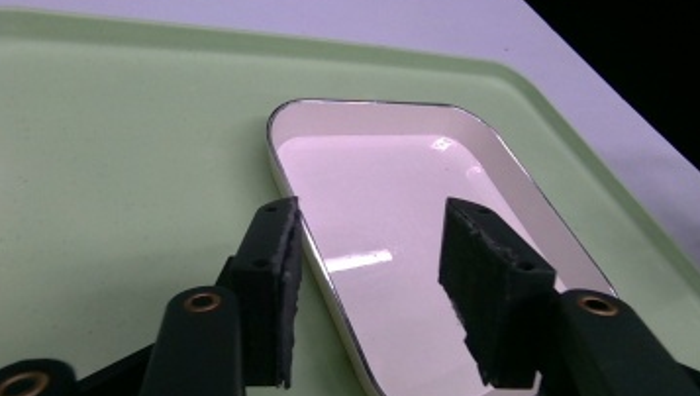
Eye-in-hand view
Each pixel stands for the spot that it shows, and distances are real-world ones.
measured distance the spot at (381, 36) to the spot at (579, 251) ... 206 millimetres
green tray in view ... YES
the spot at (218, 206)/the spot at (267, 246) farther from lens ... The spot at (218, 206)
